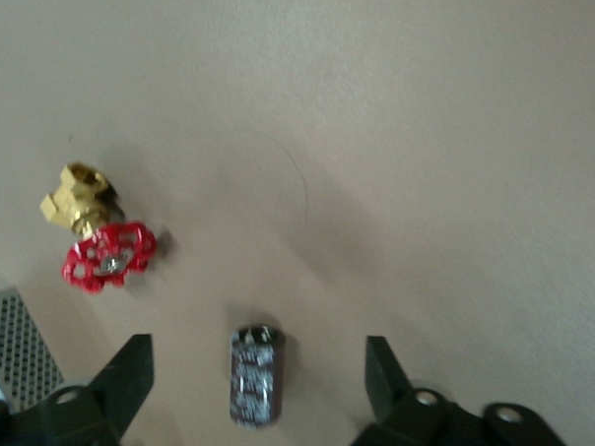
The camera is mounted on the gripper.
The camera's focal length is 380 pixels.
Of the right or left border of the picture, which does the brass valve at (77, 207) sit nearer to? left
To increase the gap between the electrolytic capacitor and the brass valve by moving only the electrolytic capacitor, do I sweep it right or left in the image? right
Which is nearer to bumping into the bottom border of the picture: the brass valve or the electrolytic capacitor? the electrolytic capacitor
